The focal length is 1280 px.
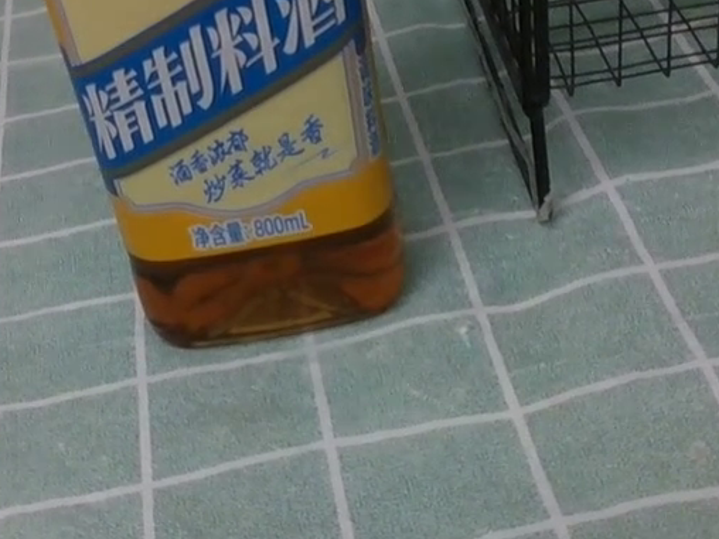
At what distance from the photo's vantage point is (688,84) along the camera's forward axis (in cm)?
43.0

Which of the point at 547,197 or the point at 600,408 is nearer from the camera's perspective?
the point at 600,408

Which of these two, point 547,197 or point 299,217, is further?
point 547,197

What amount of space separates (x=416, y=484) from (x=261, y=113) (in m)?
0.10

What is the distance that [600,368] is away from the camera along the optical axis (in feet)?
1.09

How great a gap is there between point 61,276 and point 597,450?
17.8 centimetres

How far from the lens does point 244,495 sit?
1.017 feet

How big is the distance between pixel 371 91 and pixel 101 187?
14.1cm

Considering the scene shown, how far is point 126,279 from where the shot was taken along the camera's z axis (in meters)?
0.39

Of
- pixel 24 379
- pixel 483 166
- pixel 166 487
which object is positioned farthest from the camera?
pixel 483 166

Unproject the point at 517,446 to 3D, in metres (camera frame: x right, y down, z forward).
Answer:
(0.039, 0.043, 0.312)

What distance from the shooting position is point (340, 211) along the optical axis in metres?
0.33

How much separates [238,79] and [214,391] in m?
0.09

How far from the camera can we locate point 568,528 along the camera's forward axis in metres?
0.29

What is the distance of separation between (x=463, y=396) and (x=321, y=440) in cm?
3.8

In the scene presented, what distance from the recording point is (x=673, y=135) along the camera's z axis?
40.8 cm

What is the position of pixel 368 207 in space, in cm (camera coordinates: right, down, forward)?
(0.2, -1.6, 33.5)

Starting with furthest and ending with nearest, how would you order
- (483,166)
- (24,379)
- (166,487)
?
(483,166) > (24,379) > (166,487)

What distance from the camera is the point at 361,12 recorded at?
12.28 inches

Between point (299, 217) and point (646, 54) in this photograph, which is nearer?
point (299, 217)

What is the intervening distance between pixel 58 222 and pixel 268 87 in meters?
0.14

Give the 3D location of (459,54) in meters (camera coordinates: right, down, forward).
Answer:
(0.035, -0.076, 0.465)

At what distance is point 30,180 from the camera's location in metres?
0.44
